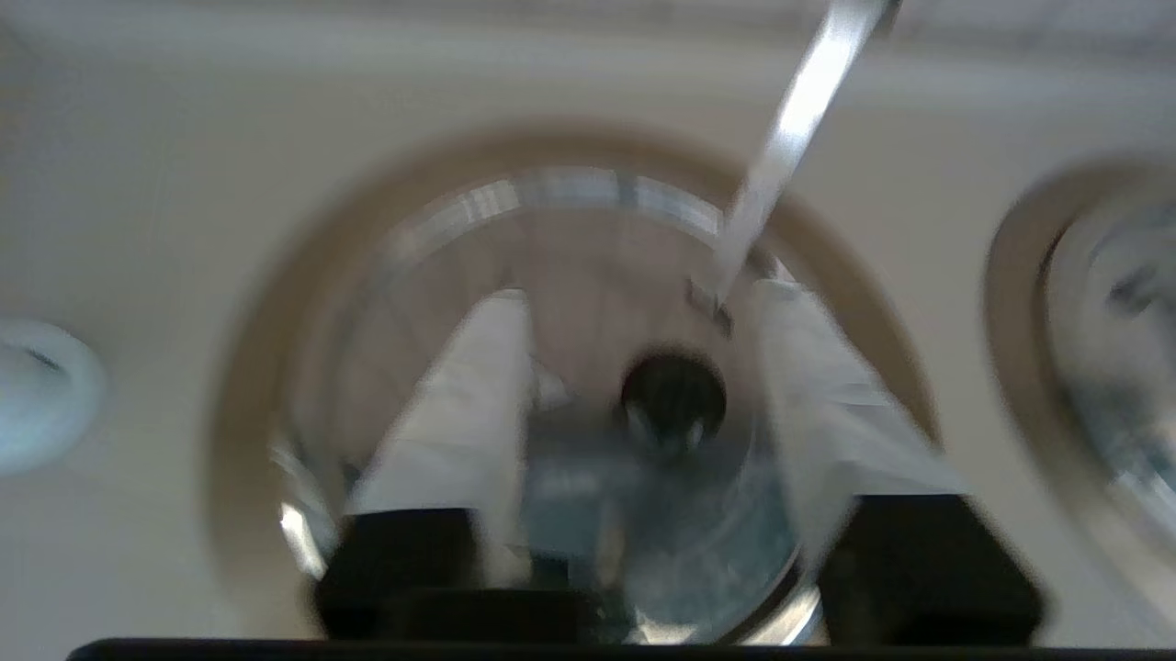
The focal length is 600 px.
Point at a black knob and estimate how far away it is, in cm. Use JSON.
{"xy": [672, 397], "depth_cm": 24.5}
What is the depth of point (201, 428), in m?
0.25
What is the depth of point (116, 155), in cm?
30.7
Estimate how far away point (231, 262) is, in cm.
28.4
